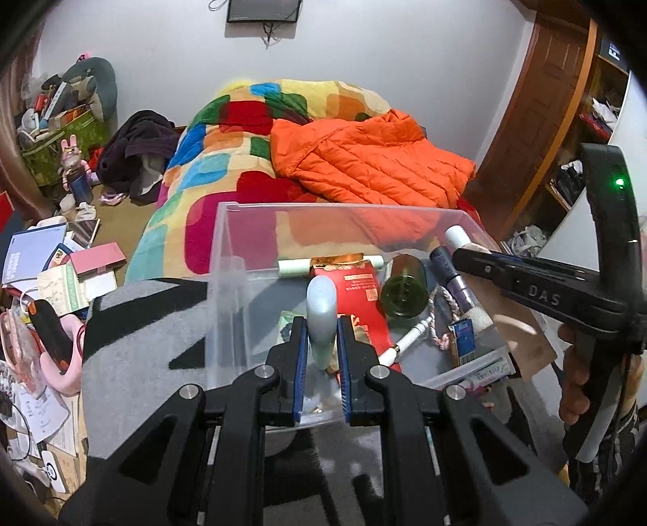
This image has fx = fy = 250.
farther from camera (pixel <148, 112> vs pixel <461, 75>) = Pixel <461, 75>.
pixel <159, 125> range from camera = 65 centimeters.
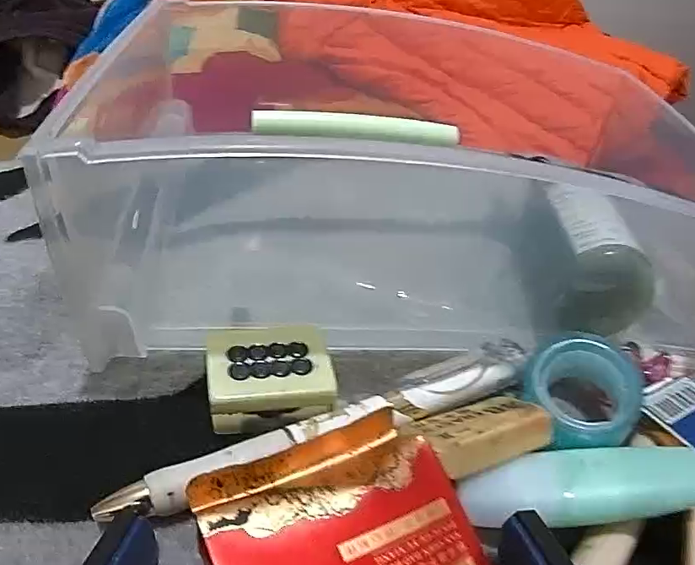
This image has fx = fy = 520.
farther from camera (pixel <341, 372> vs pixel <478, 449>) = Pixel <341, 372>.
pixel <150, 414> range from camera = 14 centimeters.
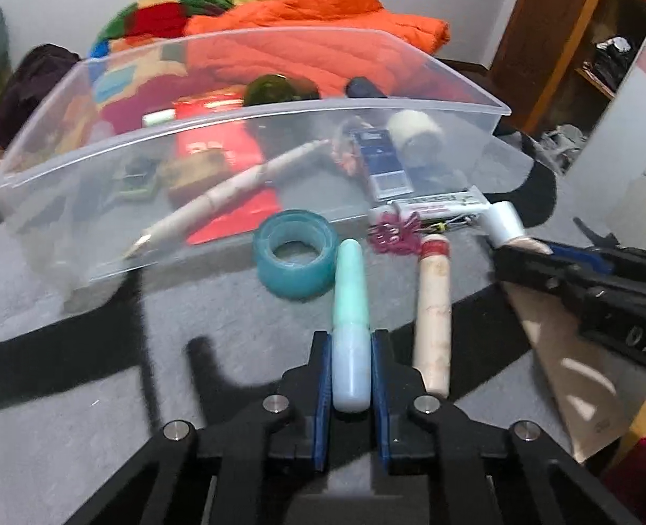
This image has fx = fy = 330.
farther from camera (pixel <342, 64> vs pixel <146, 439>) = Pixel <342, 64>.
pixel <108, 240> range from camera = 13 centimeters.
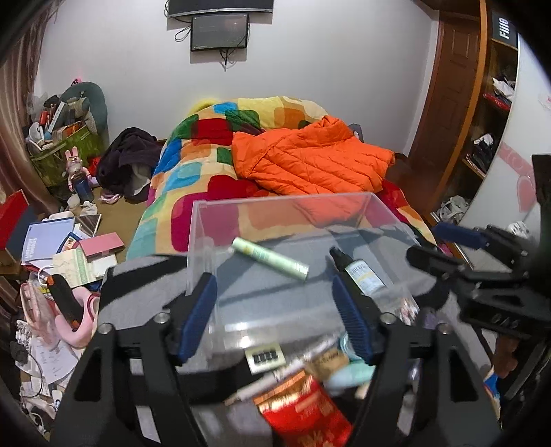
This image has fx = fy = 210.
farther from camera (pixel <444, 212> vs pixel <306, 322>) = Pixel <444, 212>.
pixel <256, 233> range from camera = 29 centimeters.
